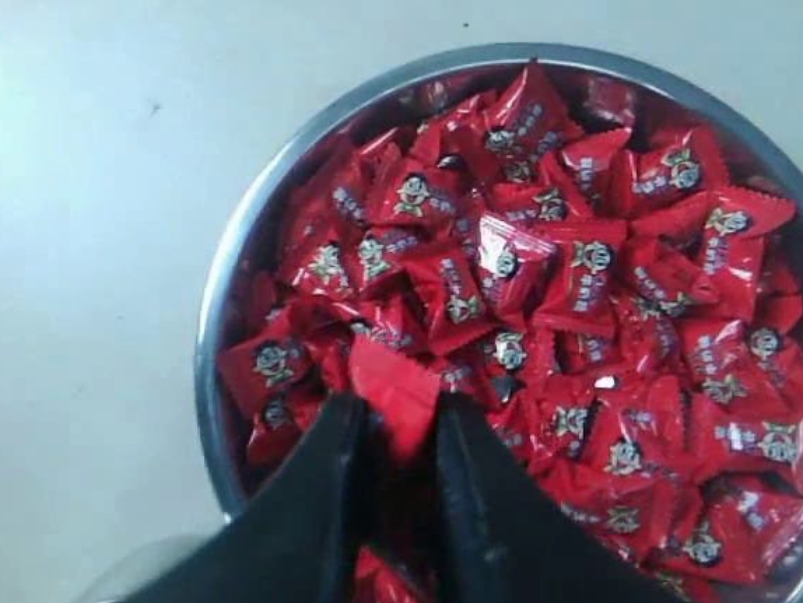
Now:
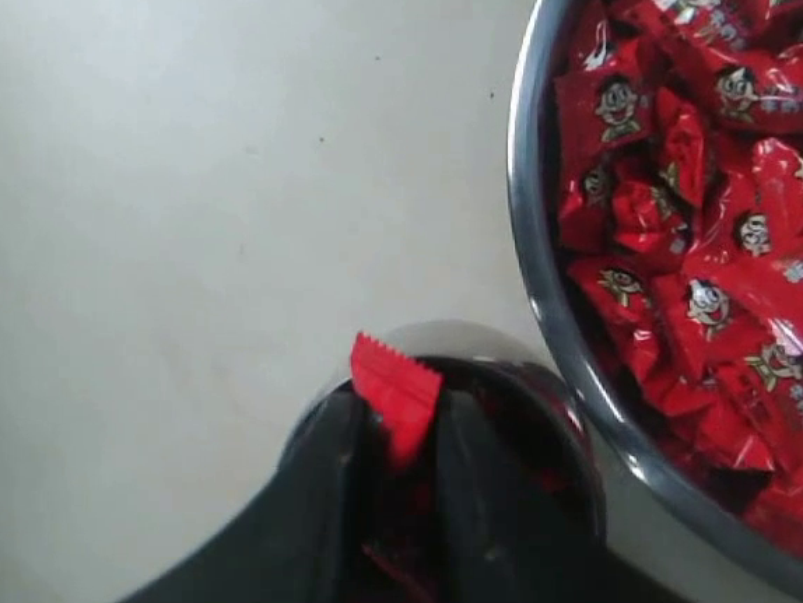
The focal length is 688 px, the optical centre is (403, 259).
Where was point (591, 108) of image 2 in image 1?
[250, 368]
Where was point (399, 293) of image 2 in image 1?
[155, 505]
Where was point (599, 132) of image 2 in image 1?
[263, 382]
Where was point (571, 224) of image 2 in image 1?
[258, 448]
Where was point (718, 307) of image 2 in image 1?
hidden
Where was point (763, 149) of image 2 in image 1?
hidden
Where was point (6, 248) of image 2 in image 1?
out of view
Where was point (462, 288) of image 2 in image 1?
[205, 494]
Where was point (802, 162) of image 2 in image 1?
hidden
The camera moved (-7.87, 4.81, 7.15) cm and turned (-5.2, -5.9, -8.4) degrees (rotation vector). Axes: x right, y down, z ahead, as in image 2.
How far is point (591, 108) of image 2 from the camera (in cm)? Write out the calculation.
Same point in image 1: (250, 368)
Lens distortion: small
With the camera's turn undone = (250, 368) rotated by (5.2, 5.9, 8.4) degrees = (314, 286)
Disparity in x = 314 - 591 = -277 px
Pixels from centre = 314 - 403 = -89 px
Depth = (focal length * move right - pixels from centre * move ahead) / disparity = (688 * (-7.87) - (-89) * 7.15) / (-277) = (-5414.56 - (-636.35)) / (-277) = -4778.21 / (-277) = 17.2 cm
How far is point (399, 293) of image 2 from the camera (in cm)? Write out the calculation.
Same point in image 1: (155, 505)
Lens distortion: small
With the camera's turn undone = (155, 505) rotated by (5.2, 5.9, 8.4) degrees = (211, 399)
Disparity in x = 211 - 399 = -188 px
Pixels from centre = 211 - 403 = -192 px
Depth = (focal length * move right - pixels from centre * move ahead) / disparity = (688 * (-7.87) - (-192) * 7.15) / (-188) = (-5414.56 - (-1372.8)) / (-188) = -4041.76 / (-188) = 21.5 cm
